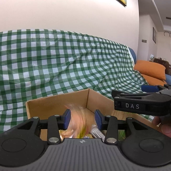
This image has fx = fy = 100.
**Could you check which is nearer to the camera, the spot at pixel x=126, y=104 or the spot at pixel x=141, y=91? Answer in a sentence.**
It looks like the spot at pixel x=126, y=104 is nearer.

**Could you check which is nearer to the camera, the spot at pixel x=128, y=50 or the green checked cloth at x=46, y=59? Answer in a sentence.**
It looks like the green checked cloth at x=46, y=59 is nearer.

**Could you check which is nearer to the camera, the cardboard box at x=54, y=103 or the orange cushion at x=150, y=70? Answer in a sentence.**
It looks like the cardboard box is nearer.

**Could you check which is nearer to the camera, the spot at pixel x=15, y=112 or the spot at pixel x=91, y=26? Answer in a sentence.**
It looks like the spot at pixel x=15, y=112 is nearer.

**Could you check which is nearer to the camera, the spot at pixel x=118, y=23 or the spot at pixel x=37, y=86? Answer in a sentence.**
It looks like the spot at pixel x=37, y=86 is nearer.

